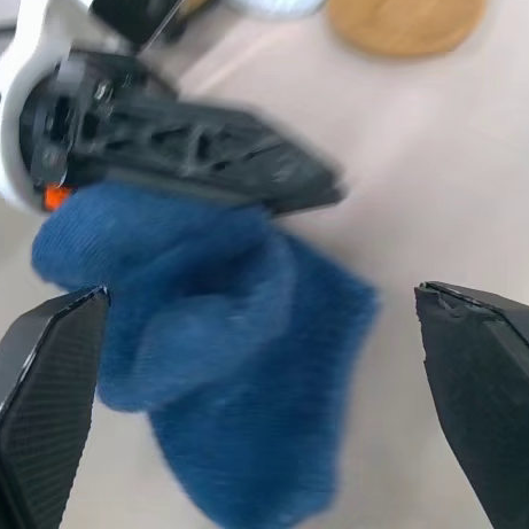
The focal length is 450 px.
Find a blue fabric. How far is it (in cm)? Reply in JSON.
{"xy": [236, 328], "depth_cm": 12.6}
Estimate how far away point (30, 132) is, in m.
0.149
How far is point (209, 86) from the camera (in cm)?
23.6
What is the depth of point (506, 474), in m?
0.067
